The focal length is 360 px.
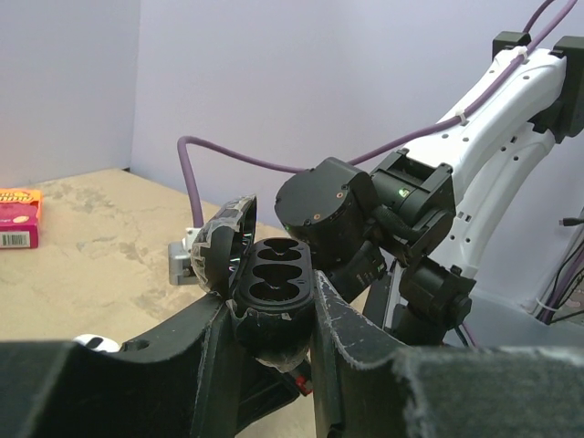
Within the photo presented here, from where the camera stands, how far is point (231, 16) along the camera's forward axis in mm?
756

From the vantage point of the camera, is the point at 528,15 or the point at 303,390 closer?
the point at 303,390

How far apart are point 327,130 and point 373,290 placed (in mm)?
345

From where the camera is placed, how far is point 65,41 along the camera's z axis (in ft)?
2.24

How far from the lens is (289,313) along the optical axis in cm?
10.2

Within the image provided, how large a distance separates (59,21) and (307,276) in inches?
31.59

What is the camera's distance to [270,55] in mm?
751

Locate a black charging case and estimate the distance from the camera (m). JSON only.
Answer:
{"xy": [274, 278], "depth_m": 0.129}

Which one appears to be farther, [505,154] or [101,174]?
[101,174]

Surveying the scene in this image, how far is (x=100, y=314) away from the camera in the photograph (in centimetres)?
44.4

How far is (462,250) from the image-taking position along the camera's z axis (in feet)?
1.43

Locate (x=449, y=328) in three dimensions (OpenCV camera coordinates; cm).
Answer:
(19.8, 13.9, 46.2)

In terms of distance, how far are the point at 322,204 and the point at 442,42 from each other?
0.56 m

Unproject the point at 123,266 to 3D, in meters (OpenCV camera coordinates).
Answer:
(-0.267, 0.069, 0.542)

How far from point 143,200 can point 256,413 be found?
60.4 cm

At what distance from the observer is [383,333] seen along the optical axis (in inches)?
3.33

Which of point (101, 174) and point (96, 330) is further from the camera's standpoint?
point (101, 174)

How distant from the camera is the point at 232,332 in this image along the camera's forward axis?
0.324 ft
